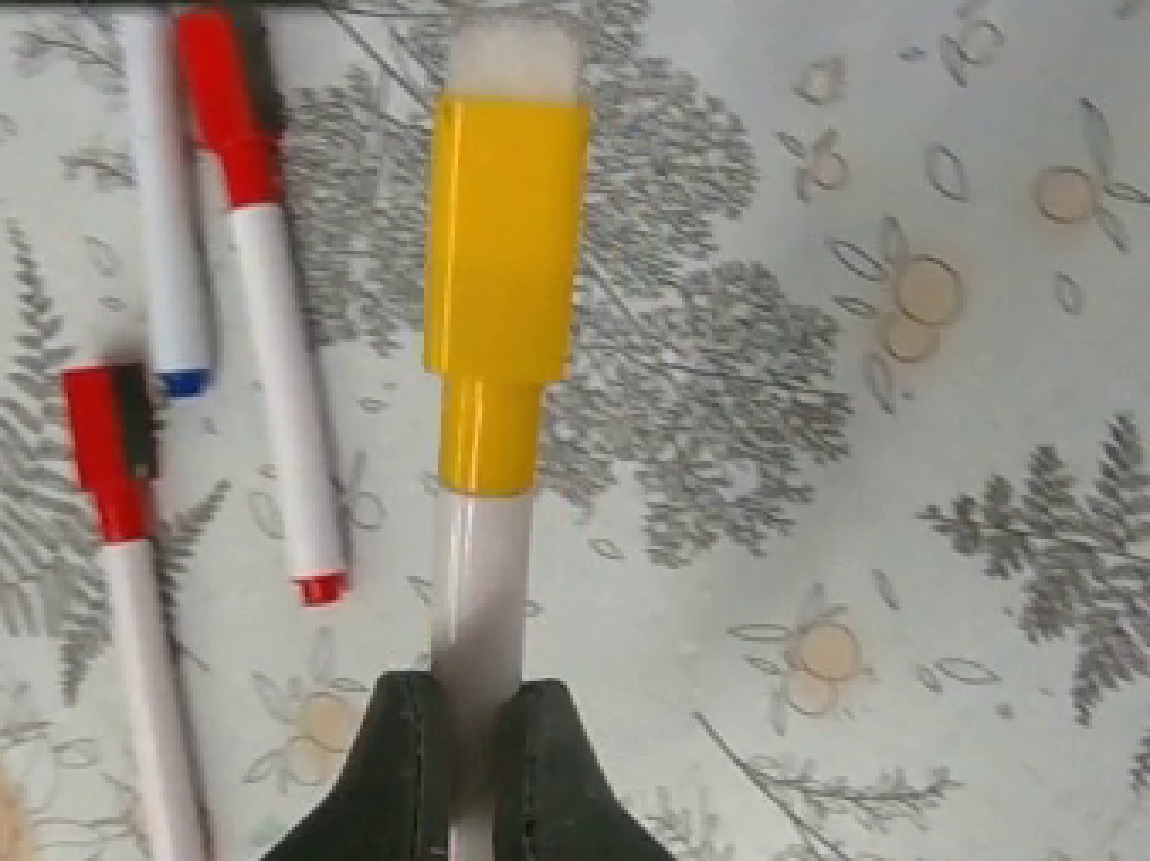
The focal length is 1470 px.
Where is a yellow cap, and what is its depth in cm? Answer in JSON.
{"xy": [503, 140], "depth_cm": 12.4}
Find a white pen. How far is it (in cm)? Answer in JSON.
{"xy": [184, 354], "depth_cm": 26.9}
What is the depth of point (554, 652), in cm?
25.9
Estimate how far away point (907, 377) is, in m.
0.231
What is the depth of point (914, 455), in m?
0.232
